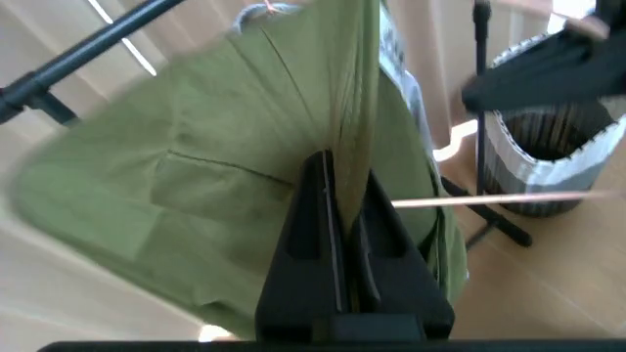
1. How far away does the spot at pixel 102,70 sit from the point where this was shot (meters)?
0.65m
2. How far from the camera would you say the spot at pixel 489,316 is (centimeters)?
99cm
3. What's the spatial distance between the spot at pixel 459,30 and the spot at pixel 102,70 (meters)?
1.00m
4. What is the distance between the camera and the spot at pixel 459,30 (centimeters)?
100cm
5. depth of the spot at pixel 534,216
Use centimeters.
112cm
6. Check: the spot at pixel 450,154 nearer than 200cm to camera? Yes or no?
Yes
